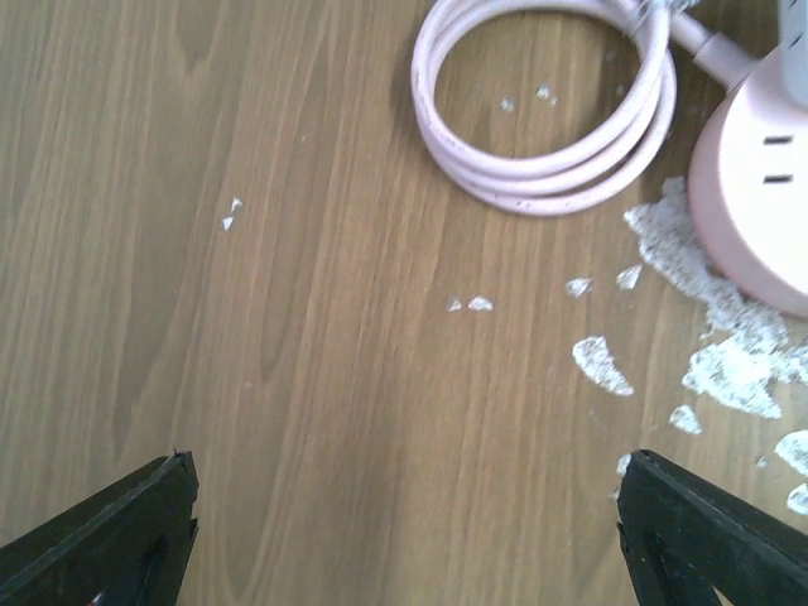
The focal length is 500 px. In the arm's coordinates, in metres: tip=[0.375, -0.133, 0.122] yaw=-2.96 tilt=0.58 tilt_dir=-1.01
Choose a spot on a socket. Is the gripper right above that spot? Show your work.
Socket: at (748, 179)
Where the gripper would land: (469, 413)
Offset right in the image ≈ 0.096 m
Offset up in the image ≈ 0.079 m
Image right, in the arm's axes = (cos(yaw), sin(yaw)) = (cos(-2.96), sin(-2.96)) = (-0.984, -0.181)
Image up, in the arm's axes = (-sin(yaw), cos(yaw)) = (0.181, -0.984)
Move = offset right × image right + offset up × image up = 0.096 × (-0.984, -0.181) + 0.079 × (0.181, -0.984) = (-0.080, -0.095) m
Goal = tip + move = (0.375, -0.133) + (-0.080, -0.095) = (0.295, -0.228) m
Length of the move = √((-0.080)² + (-0.095)²) = 0.124 m
Lined up (within 0.02 m)? 0.124 ≥ 0.02, so no
